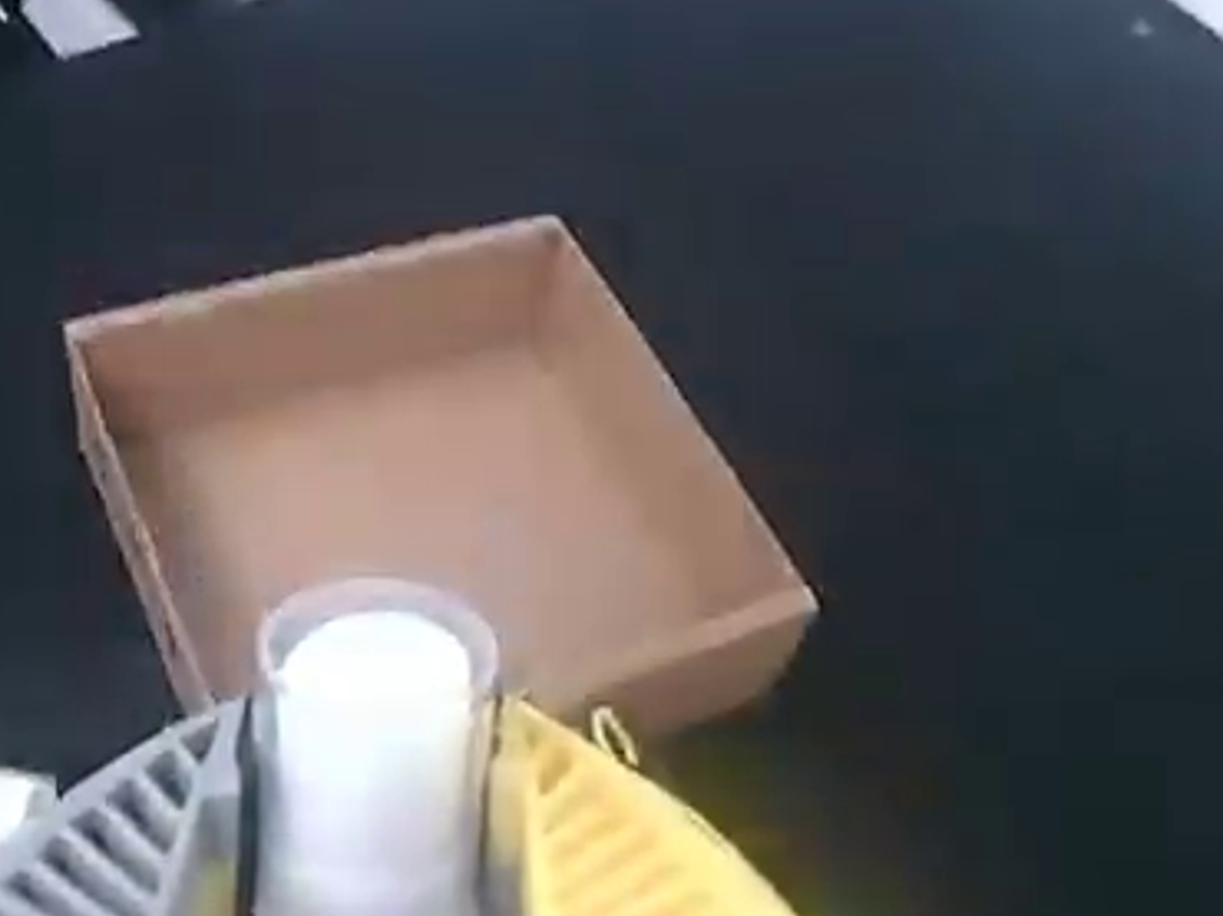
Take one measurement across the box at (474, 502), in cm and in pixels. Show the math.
Real size: about 16.9 cm
Edge pixels: (134, 578), (715, 449)
Size in the image = sqrt((715 - 134)^2 + (578 - 449)^2) = 595 px
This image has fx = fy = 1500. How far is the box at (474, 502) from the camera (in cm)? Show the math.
Depth = focal length * real size / size in the image = 1500 * 16.9 / 595 = 42.6 cm
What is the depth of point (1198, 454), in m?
0.496
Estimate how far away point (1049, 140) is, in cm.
58.0
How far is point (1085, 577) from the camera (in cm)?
46.5
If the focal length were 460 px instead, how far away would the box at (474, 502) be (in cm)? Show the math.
Depth = focal length * real size / size in the image = 460 * 16.9 / 595 = 13.1 cm
